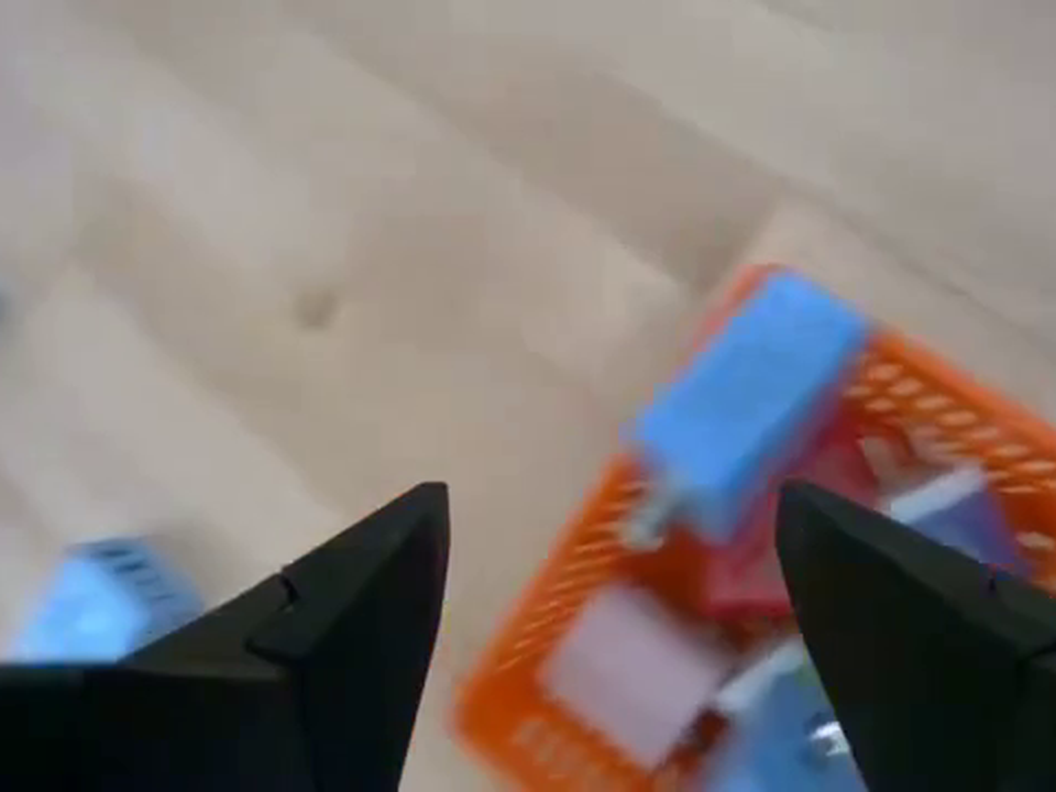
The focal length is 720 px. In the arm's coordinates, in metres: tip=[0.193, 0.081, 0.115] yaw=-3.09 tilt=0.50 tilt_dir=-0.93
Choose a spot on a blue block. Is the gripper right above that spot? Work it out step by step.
Blue block: at (749, 397)
Spot straight below the gripper: (673, 486)
Error right in the image ≈ 0.017 m
Error up in the image ≈ 0.020 m
Image right, in the arm's axes = (cos(yaw), sin(yaw)) = (cos(-3.09), sin(-3.09)) = (-0.999, -0.052)
Image up, in the arm's axes = (-sin(yaw), cos(yaw)) = (0.052, -0.999)
Move = error right × image right + error up × image up = 0.017 × (-0.999, -0.052) + 0.020 × (0.052, -0.999) = (-0.016, -0.021) m
Target = tip + move = (0.193, 0.081) + (-0.016, -0.021) = (0.177, 0.060) m
Distance to move = √((-0.016)² + (-0.021)²) = 0.026 m
Lined up (within 0.02 m)? 0.026 ≥ 0.02, so no
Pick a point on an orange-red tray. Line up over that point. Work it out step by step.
Orange-red tray: at (1043, 476)
Spot straight below the gripper: (673, 486)
Error right in the image ≈ 0.087 m
Error up in the image ≈ 0.002 m
Image right, in the arm's axes = (cos(yaw), sin(yaw)) = (cos(-3.09), sin(-3.09)) = (-0.999, -0.052)
Image up, in the arm's axes = (-sin(yaw), cos(yaw)) = (0.052, -0.999)
Move = error right × image right + error up × image up = 0.087 × (-0.999, -0.052) + 0.002 × (0.052, -0.999) = (-0.087, -0.007) m
Target = tip + move = (0.193, 0.081) + (-0.087, -0.007) = (0.106, 0.074) m
Distance to move = √((-0.087)² + (-0.007)²) = 0.087 m
Lined up before moving (within 0.02 m)? 0.087 ≥ 0.02, so no
